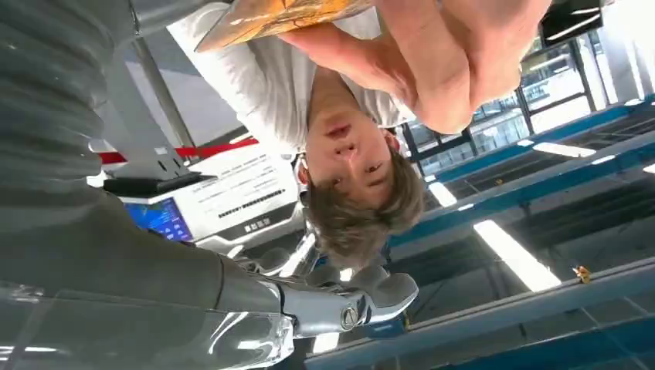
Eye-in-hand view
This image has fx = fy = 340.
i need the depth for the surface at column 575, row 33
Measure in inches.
Estimated at 96.4 in.
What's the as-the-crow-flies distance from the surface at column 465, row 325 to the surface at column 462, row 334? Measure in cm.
6.9 cm
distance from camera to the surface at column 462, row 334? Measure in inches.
Looks like 89.7 in.
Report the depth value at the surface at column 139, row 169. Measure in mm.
I'd say 1272 mm.
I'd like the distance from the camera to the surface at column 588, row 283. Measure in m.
About 2.049 m.
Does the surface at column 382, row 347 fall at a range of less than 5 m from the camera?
Yes.
